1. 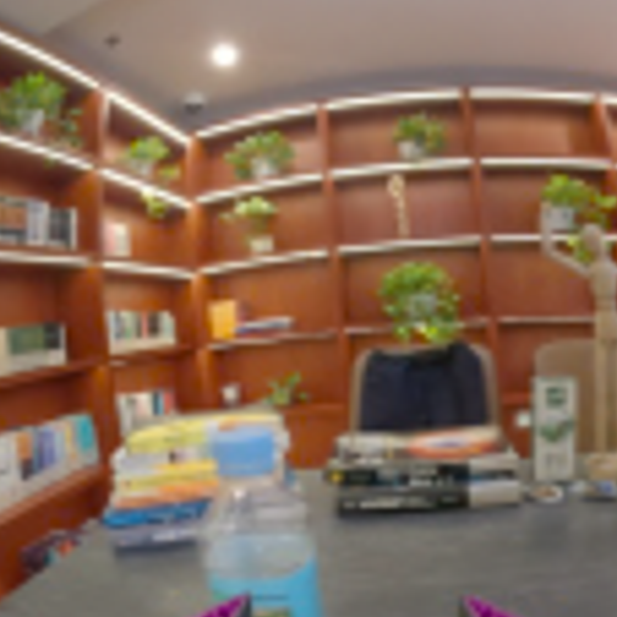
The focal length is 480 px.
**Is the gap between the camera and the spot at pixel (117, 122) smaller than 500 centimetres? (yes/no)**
yes

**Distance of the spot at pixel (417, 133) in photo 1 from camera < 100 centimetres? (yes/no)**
no

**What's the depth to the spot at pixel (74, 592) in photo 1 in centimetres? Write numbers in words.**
thirty-two centimetres

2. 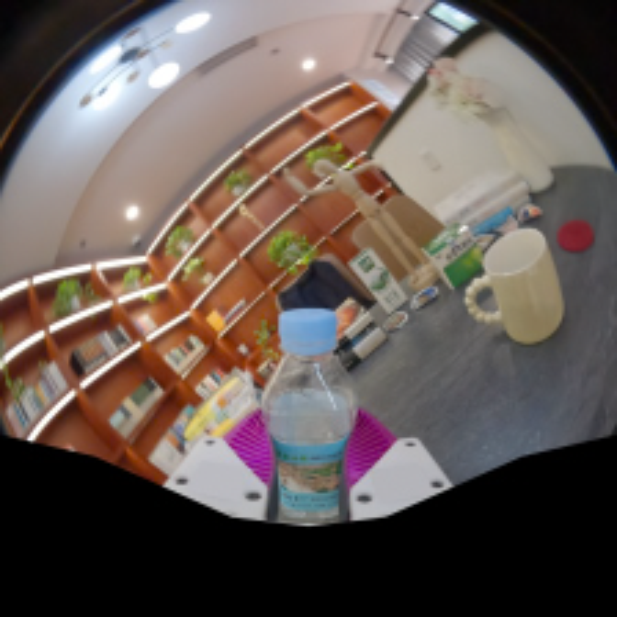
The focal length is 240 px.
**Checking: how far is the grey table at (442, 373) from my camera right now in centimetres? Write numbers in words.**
twenty-two centimetres

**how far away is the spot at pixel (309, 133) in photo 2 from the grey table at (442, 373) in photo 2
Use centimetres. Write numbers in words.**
two hundred sixty-six centimetres

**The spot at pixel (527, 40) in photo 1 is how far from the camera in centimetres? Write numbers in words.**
one hundred ninety-seven centimetres

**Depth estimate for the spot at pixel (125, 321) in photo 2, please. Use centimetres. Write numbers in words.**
one hundred fifty-three centimetres

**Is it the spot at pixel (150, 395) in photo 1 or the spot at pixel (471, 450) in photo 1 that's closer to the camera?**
the spot at pixel (471, 450) in photo 1

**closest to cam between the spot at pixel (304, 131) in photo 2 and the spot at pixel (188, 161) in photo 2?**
the spot at pixel (188, 161) in photo 2

